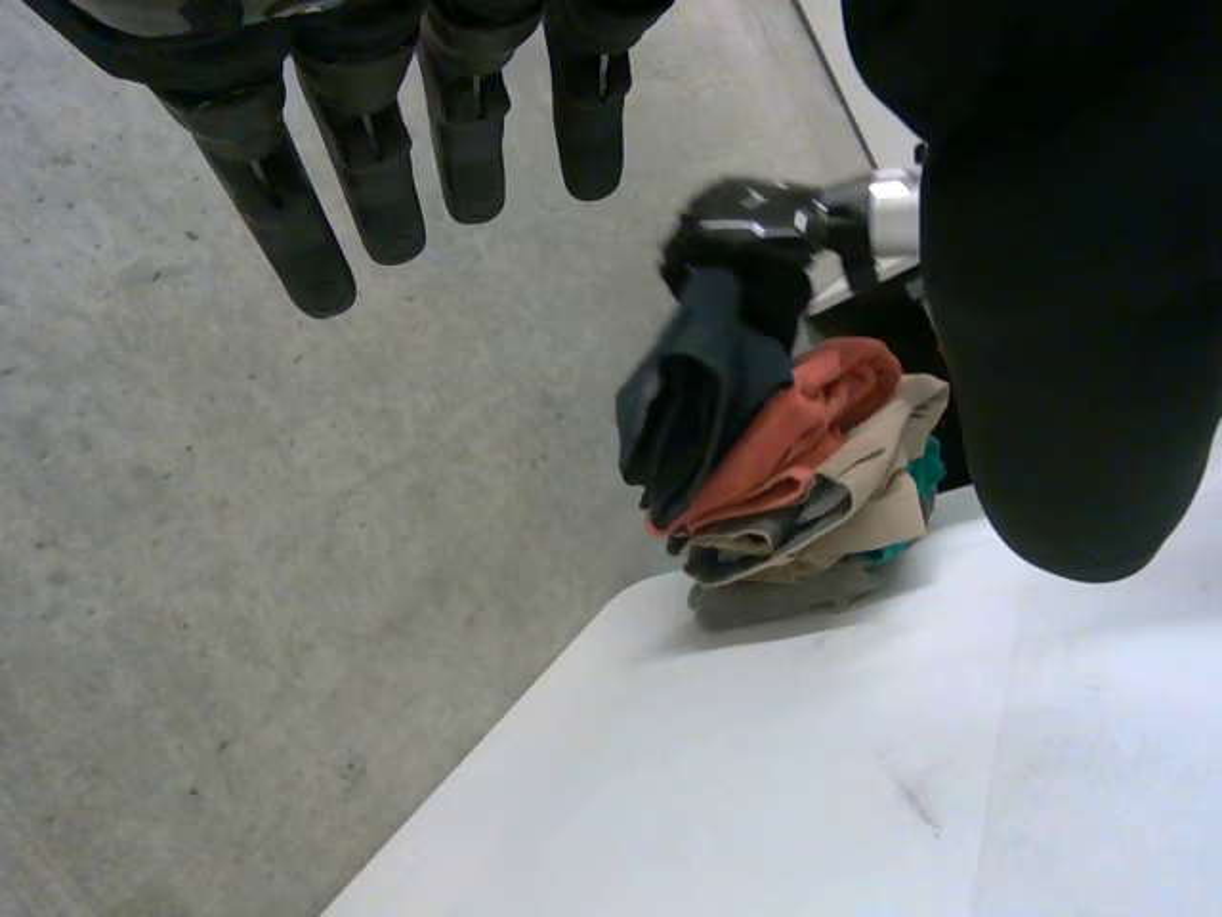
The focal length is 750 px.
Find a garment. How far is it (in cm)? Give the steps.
Location: (846, 377)
Edges: (721, 520), (875, 342)
Span in pixels = sqrt((875 - 721)^2 + (520 - 342)^2) = 235 px
Physical span ≈ 20.1 cm
Depth = focal length * physical span / span in pixels = 750 * 20.1 / 235 = 64.1 cm
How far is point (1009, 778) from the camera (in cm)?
38.6
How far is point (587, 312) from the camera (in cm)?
116.7
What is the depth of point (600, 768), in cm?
60.8
